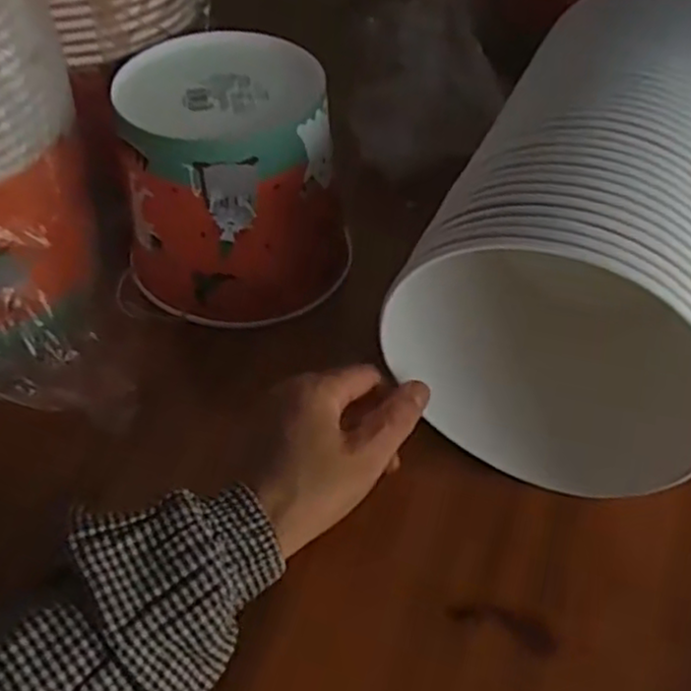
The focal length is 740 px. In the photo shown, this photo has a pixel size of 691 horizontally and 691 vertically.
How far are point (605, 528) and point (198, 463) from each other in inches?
8.94

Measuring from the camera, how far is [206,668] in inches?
12.70

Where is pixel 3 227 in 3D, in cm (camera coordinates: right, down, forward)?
(-17.6, -6.1, 38.1)

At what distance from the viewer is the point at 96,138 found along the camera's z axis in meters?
0.479

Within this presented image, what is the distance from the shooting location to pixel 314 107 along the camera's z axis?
0.436 meters

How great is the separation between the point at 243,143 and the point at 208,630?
0.841 ft

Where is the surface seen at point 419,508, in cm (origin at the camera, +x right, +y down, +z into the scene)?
(4.0, 8.7, 39.4)

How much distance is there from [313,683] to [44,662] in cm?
11.6

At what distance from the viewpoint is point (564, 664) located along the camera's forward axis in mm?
346

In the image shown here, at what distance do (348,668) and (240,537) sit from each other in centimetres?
8.1

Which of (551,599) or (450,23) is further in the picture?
(450,23)

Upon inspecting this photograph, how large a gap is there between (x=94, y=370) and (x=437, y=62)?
1.177 feet

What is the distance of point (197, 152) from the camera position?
1.362 feet

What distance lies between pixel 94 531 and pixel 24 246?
0.163m

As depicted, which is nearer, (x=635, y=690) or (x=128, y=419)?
(x=635, y=690)

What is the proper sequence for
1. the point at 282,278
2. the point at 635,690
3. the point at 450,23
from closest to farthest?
the point at 635,690, the point at 282,278, the point at 450,23

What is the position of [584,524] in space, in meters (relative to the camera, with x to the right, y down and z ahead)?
(0.127, 0.095, 0.395)

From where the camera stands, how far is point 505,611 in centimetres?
36.4

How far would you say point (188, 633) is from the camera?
309mm

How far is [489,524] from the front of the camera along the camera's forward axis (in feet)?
1.283

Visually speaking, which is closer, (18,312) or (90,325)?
(18,312)

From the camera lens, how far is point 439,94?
58.4cm

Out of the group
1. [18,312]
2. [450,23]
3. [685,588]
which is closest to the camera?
[685,588]
